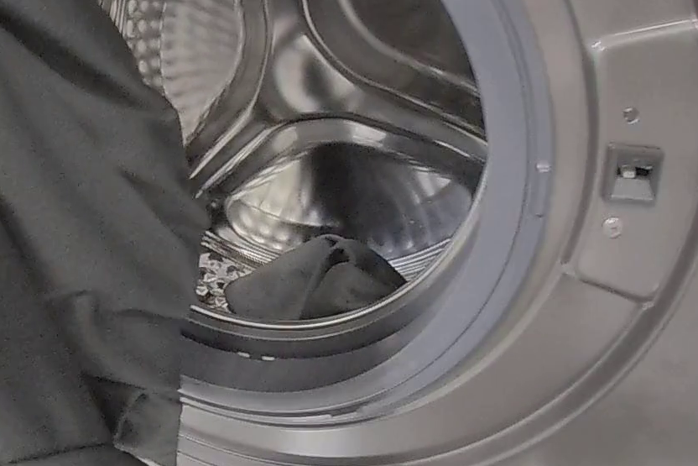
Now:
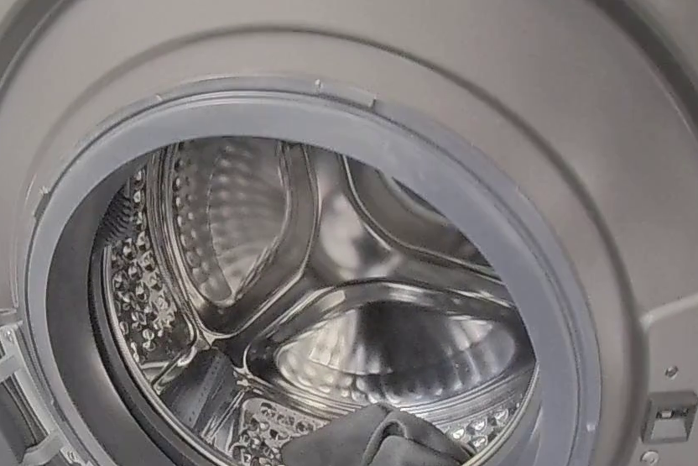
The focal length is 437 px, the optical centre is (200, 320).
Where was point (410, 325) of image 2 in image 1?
[364, 174]
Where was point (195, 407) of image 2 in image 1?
hidden
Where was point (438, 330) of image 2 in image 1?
[392, 181]
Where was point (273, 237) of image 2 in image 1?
[224, 75]
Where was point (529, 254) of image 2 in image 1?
out of view
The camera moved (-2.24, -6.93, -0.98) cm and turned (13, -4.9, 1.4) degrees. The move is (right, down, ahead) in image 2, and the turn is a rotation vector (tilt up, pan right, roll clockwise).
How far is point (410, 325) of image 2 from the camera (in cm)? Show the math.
Same point in image 1: (364, 174)
Lens distortion: too large to triangulate
Depth ≈ 47.0 cm
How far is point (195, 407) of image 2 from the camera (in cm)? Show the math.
Same point in image 1: hidden, so can't triangulate
Depth ≈ 49.8 cm
